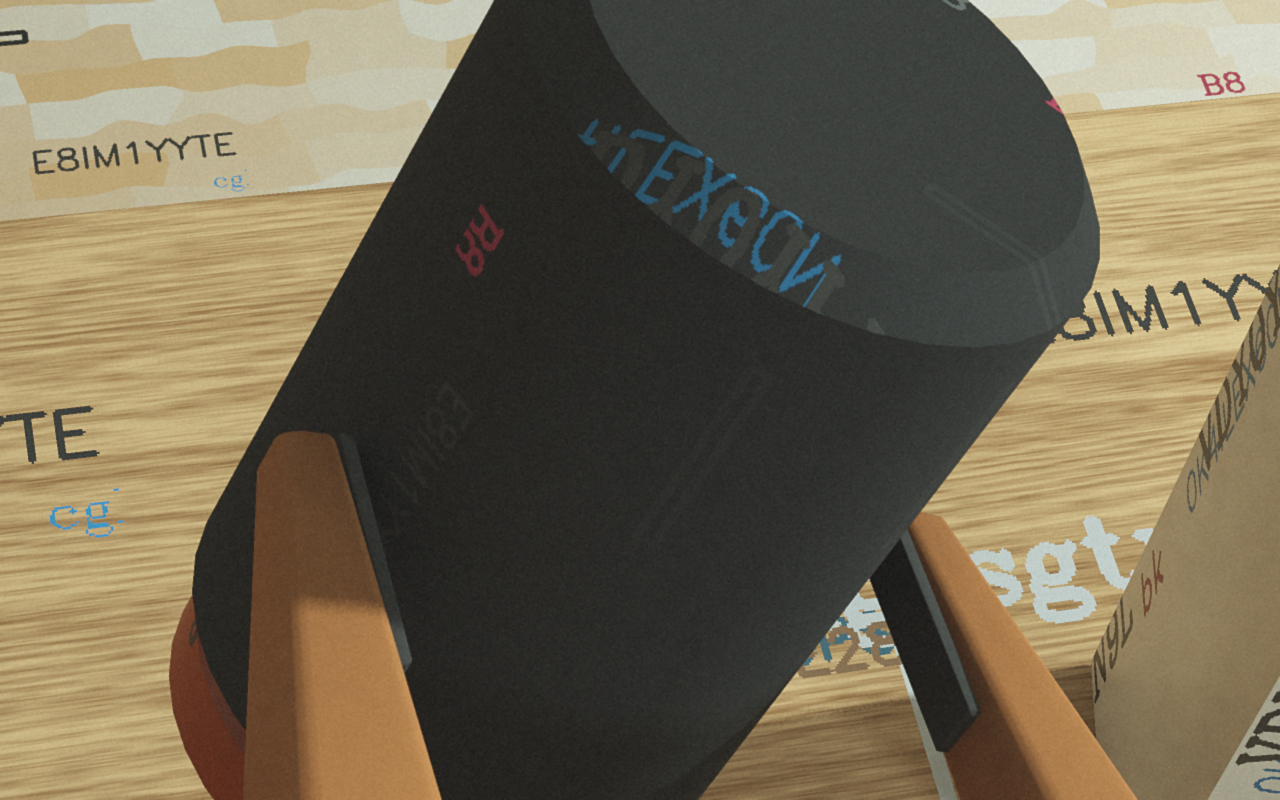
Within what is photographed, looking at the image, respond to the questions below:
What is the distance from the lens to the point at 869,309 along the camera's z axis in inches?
13.14

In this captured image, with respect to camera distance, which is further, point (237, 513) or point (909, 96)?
point (237, 513)

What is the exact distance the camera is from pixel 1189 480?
540mm

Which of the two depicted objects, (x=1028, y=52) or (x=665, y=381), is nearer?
(x=665, y=381)

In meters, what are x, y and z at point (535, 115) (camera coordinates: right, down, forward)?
(-0.012, -0.032, 0.340)

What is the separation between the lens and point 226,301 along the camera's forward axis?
0.63 m

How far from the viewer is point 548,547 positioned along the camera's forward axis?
359 millimetres

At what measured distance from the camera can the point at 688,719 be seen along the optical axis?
0.38 m

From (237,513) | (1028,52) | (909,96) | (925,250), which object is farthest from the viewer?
(1028,52)

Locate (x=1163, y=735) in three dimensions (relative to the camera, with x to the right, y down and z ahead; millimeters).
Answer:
(95, 61, 543)

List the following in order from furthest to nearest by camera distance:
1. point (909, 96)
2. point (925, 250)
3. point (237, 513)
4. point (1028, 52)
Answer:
1. point (1028, 52)
2. point (237, 513)
3. point (909, 96)
4. point (925, 250)

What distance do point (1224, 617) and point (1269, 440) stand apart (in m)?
0.04

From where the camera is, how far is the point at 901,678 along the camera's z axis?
0.60 meters

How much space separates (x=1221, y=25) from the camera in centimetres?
157.2

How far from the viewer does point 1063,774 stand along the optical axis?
0.38 metres

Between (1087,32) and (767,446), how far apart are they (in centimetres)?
124.8

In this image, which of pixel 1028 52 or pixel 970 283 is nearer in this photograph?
pixel 970 283

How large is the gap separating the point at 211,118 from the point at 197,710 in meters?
1.07

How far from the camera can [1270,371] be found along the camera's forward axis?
0.50m

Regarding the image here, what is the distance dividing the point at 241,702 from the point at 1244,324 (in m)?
0.33

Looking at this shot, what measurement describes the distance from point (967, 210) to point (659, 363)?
4.1 cm

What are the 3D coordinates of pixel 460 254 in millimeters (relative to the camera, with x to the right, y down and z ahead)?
(-21, -17, 352)

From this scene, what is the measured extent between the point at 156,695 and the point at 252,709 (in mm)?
242
